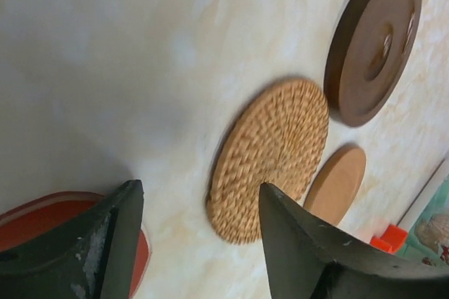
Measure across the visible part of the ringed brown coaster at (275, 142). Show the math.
Physical span: about 10.4 cm
Edges: (224, 239), (311, 82)
Apparent span = sqrt((311 - 224)^2 + (239 - 82)^2) = 179 px
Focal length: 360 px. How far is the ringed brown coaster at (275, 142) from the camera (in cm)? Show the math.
Depth = focal length * physical span / apparent span = 360 * 10.4 / 179 = 20.9 cm
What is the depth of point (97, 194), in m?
0.141
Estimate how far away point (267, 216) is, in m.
0.128
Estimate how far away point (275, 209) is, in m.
0.114
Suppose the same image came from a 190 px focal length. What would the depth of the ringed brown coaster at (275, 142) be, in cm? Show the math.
Depth = focal length * physical span / apparent span = 190 * 10.4 / 179 = 11.0 cm
